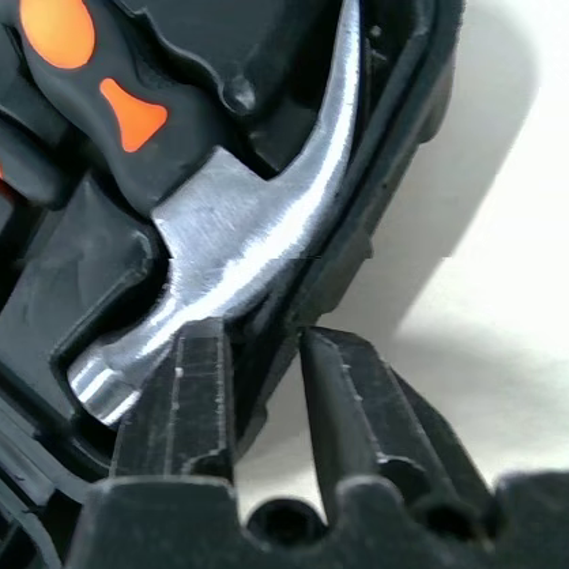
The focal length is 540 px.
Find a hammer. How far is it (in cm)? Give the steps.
Location: (248, 232)
Edge pixels: (79, 400), (357, 97)
Size in the image = √((357 - 79)² + (400 - 97)²) = 411 px
True size ≈ 9.0 cm
Distance from the camera = focal length × true size / size in the image = 540 × 9.0 / 411 = 11.8 cm
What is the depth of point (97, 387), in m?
0.126
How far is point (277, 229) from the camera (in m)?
0.111
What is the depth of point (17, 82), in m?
0.145
